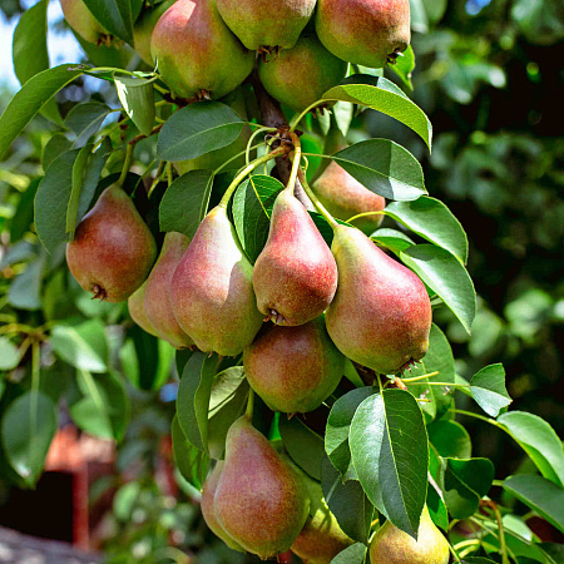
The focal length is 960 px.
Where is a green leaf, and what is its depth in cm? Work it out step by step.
Pixel: (392, 456)
Edge pixels: (384, 390), (405, 532)
Apparent span = √((405 - 384)² + (532 - 390)²) = 144 px
Actual span ≈ 8.5 cm
Depth = focal length × actual span / apparent span = 960 × 8.5 / 144 = 56.7 cm
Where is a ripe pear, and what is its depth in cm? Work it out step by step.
Pixel: (376, 306)
Edge pixels: (345, 226), (401, 369)
Apparent span = √((401 - 345)² + (369 - 226)²) = 154 px
Actual span ≈ 9.3 cm
Depth = focal length × actual span / apparent span = 960 × 9.3 / 154 = 58.0 cm
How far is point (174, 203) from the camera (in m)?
0.651
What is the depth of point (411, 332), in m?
0.575
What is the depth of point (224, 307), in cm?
57.9
